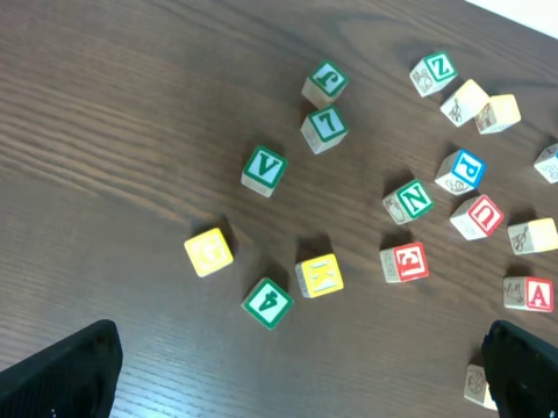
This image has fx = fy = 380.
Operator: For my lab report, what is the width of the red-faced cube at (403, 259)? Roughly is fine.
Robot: Roughly 4 centimetres.
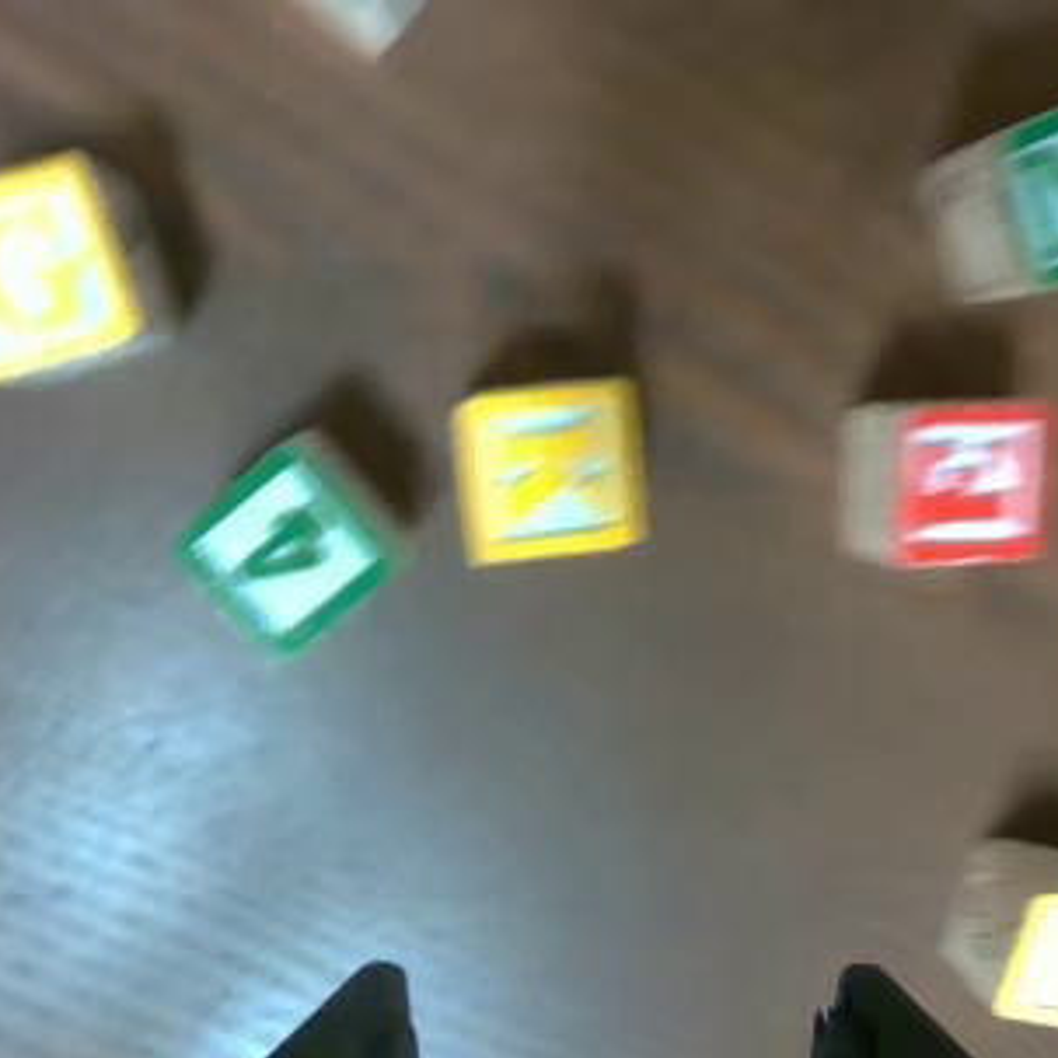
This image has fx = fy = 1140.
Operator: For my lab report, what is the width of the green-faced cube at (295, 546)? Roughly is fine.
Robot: Roughly 3 centimetres.
